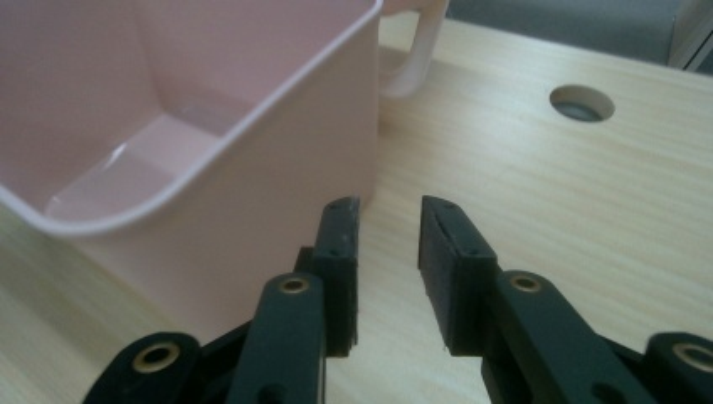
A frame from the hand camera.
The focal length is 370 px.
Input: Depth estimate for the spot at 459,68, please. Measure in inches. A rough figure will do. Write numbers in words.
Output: thirteen inches
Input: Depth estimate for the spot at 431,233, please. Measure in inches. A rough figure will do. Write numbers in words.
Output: four inches
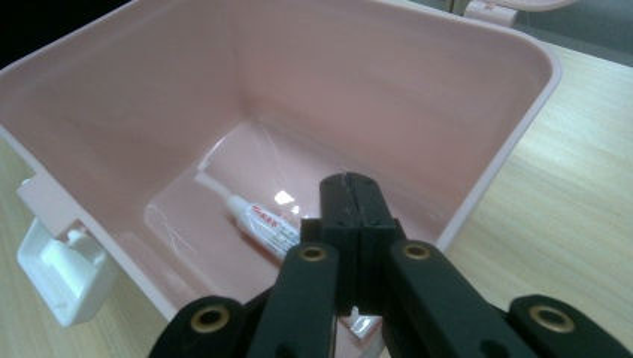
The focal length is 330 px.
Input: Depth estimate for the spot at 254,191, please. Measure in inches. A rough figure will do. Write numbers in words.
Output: ten inches
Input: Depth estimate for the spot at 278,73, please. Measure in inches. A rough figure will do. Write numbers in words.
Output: ten inches
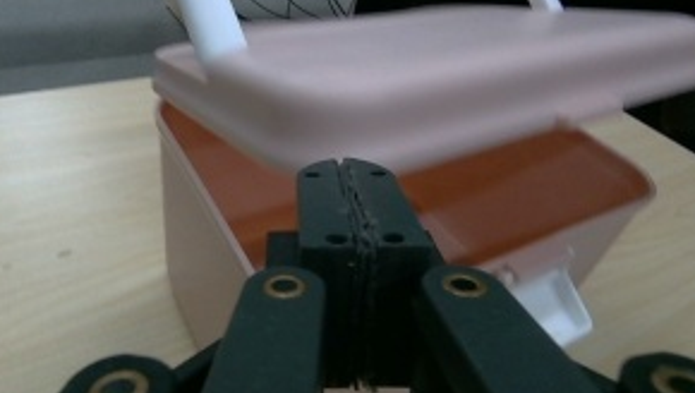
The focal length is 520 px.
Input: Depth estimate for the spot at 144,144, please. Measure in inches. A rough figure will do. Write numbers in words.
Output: sixteen inches
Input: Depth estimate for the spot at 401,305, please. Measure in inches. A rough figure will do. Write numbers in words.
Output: three inches
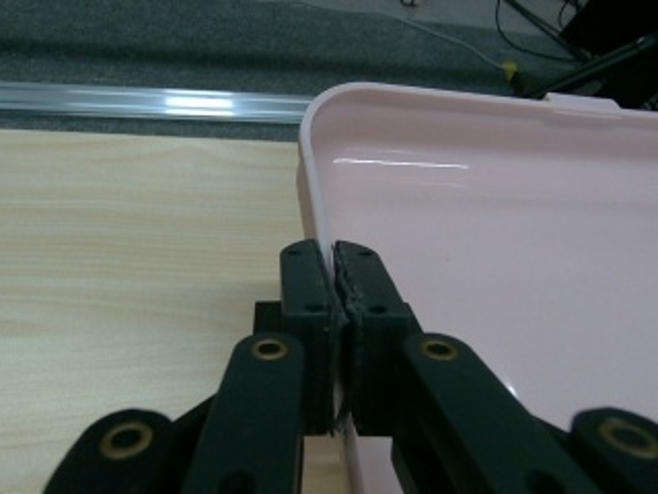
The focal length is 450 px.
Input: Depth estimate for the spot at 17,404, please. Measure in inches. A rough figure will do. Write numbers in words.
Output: seven inches
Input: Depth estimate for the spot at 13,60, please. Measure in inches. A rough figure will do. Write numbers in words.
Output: thirty-nine inches
